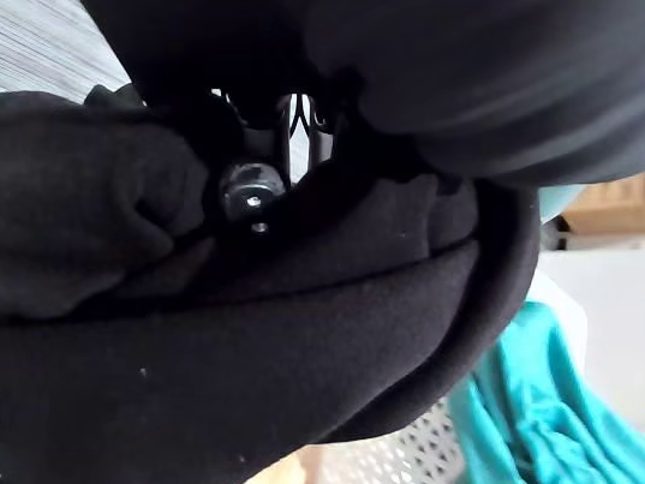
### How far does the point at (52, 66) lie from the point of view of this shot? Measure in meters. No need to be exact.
About 0.59 m.

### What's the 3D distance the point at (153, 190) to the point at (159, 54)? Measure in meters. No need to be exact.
About 0.03 m.

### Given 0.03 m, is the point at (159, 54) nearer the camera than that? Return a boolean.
False

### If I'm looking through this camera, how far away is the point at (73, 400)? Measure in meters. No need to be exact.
About 0.06 m.

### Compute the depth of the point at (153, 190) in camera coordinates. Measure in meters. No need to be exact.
About 0.07 m.

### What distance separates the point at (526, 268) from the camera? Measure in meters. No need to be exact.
About 0.07 m.

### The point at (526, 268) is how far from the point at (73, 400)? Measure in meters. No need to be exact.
About 0.09 m.

